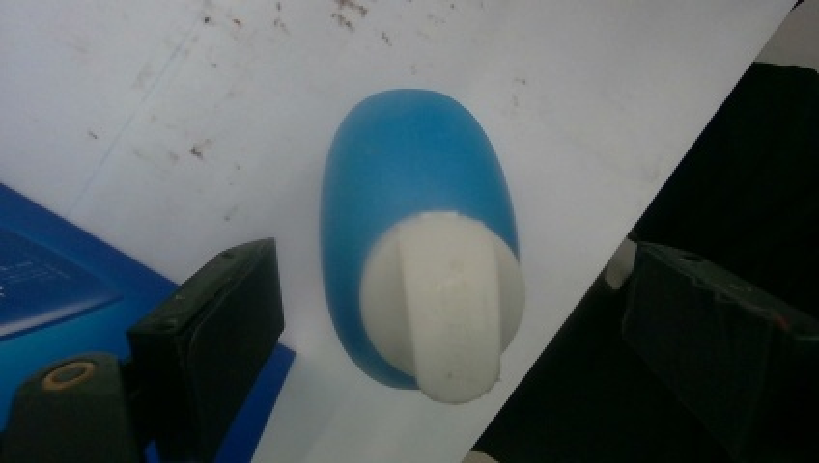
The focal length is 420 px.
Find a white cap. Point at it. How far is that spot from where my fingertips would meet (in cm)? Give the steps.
Where the fingertips would meet: at (445, 259), depth ≈ 11.4 cm
White cap: at (445, 305), depth ≈ 7.1 cm
Ahead = object depth − fingertip depth = 7.1 − 11.4 = -4.3 cm
Right of the fingertips ≈ -0.4 cm
Down from the fingertips ≈ 0.5 cm
Distance = √(ahead² + right² + down²) = √((-4.3)² + (-0.4)² + 0.5²) = 4.3 cm
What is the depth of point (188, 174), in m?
0.251
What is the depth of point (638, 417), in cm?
35.6
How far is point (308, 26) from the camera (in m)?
0.247
